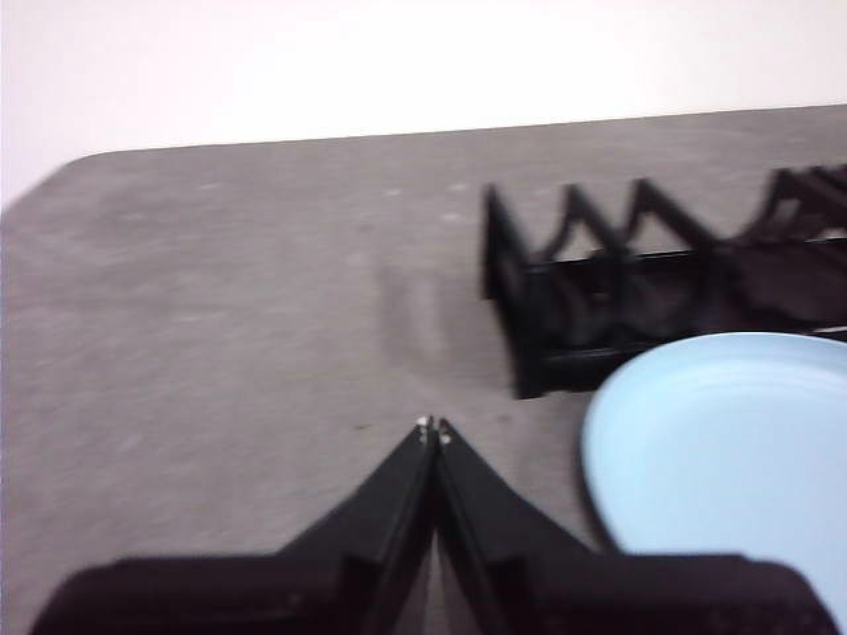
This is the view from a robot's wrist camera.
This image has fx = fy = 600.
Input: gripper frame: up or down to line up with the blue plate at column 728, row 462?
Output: Down.
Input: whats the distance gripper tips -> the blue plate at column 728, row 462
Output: 213 millimeters.
